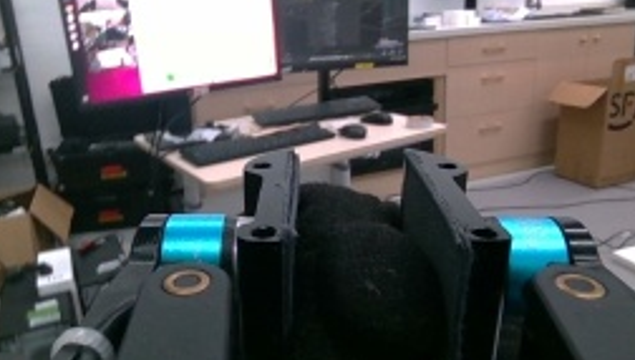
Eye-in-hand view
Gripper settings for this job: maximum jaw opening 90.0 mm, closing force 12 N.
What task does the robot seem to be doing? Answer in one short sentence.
The gripper seems to be grasping or holding a soft, dark, fuzzy object between its jaws.

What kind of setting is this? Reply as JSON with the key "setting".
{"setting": "an indoor workspace, like a lab or office, with a desk, monitors and wooden cabinets"}

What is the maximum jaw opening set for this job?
90.0 mm

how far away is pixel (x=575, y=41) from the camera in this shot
3.15m.

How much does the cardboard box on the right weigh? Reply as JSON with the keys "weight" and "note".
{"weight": null, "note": "The photo can't show how much the box weighs."}

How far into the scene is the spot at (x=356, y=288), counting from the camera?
0.09m.

